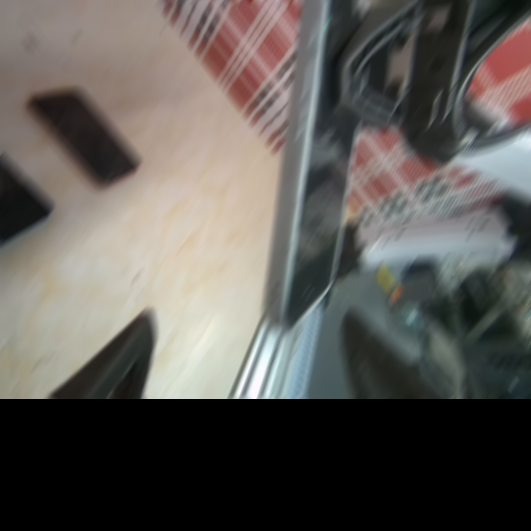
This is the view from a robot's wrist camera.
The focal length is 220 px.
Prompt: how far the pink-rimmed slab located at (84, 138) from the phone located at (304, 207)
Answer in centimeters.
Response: 36.2

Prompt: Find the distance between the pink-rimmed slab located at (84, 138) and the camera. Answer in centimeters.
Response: 32.4

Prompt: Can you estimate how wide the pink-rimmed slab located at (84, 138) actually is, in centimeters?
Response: 7.5

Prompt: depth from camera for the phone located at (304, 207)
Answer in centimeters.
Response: 8.6

